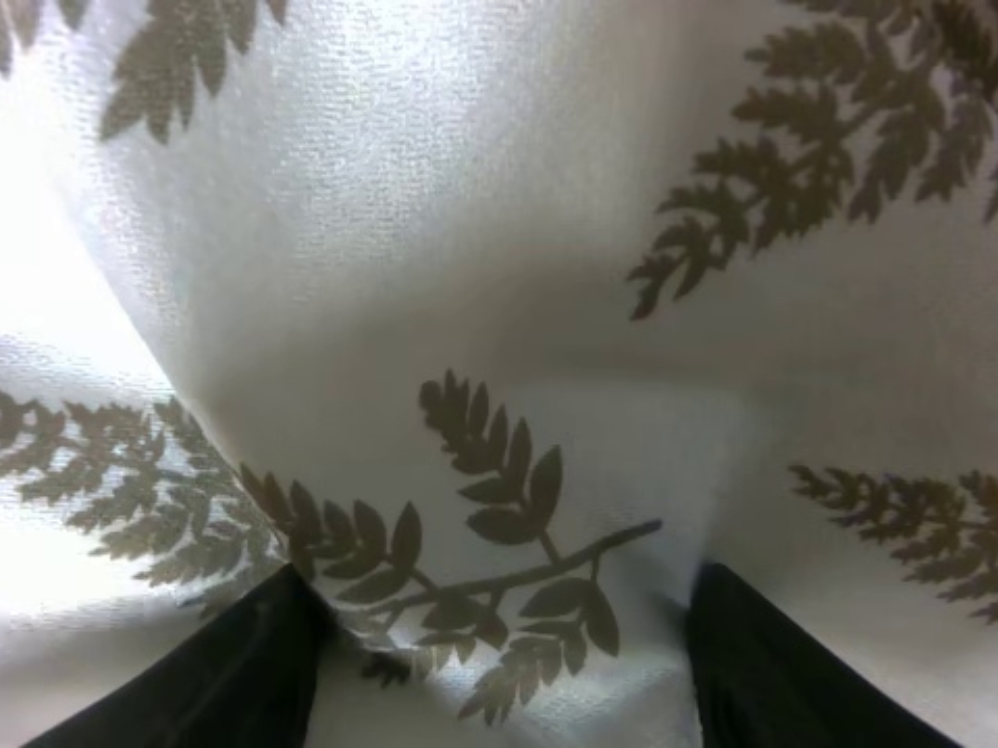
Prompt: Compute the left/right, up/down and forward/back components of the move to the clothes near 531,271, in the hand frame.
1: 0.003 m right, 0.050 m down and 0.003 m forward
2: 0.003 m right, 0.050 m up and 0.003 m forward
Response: 2: 0.003 m right, 0.050 m up and 0.003 m forward

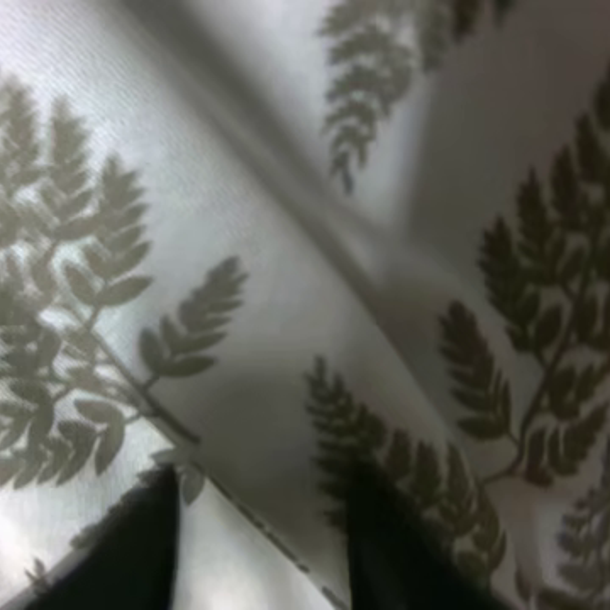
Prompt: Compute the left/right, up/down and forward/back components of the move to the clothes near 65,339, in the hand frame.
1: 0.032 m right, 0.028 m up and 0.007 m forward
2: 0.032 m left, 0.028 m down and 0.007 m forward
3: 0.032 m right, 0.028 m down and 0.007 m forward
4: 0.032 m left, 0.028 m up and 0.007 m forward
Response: 4: 0.032 m left, 0.028 m up and 0.007 m forward

